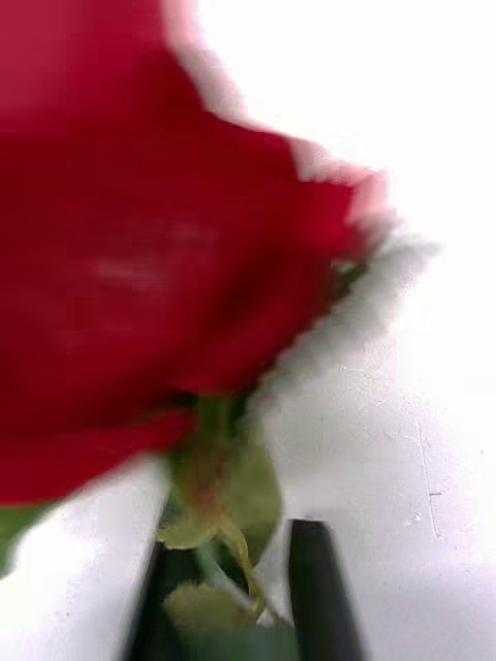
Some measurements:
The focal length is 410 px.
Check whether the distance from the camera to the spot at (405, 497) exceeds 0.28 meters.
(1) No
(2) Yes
1
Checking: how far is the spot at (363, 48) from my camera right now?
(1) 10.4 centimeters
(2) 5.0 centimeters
1
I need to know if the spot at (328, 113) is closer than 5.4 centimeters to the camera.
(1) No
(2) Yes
1
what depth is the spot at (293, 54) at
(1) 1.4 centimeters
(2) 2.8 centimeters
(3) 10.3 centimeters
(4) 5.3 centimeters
3
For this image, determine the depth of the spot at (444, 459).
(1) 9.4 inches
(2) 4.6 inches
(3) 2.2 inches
2
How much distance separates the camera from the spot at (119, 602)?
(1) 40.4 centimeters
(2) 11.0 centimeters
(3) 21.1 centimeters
2
